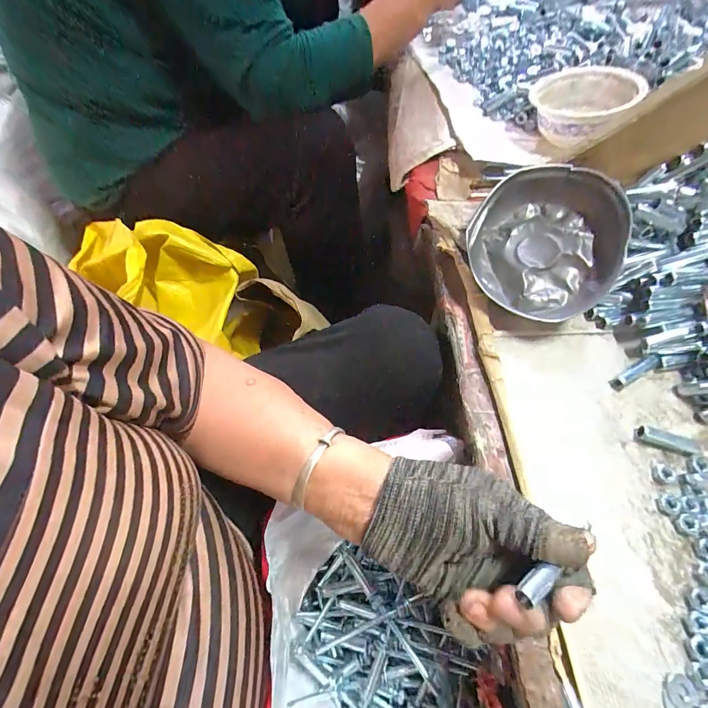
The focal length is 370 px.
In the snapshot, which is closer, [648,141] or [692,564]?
[692,564]

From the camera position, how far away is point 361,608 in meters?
0.39

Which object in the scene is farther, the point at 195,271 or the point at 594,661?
the point at 195,271

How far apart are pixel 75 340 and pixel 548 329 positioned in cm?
36.5

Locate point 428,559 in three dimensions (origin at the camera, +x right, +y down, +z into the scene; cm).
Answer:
(4.4, 12.2, 22.0)

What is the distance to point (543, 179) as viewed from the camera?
1.171 ft

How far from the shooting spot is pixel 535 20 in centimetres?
52.8

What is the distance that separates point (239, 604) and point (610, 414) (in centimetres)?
33.5

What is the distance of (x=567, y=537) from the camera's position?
0.20m

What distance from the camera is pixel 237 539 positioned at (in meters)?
0.29

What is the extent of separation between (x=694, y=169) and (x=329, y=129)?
1.590 ft

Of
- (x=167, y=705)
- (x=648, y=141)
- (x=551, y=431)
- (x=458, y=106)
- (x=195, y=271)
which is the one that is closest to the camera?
(x=167, y=705)

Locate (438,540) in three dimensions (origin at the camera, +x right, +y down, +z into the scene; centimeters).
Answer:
(4.9, 10.8, 21.4)

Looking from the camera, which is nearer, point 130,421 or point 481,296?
point 130,421

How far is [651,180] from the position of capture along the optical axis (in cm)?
35.4

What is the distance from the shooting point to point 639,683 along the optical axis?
0.24 m

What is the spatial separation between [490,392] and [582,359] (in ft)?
0.30

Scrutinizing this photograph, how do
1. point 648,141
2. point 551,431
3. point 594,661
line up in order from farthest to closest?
point 648,141
point 551,431
point 594,661

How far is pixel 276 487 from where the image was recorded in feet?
0.88

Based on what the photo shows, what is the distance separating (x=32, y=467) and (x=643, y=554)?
14.82 inches

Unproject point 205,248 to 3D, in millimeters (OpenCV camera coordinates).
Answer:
(-229, -164, 575)

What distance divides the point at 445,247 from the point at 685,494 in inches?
11.13

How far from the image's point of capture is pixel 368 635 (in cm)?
38.0
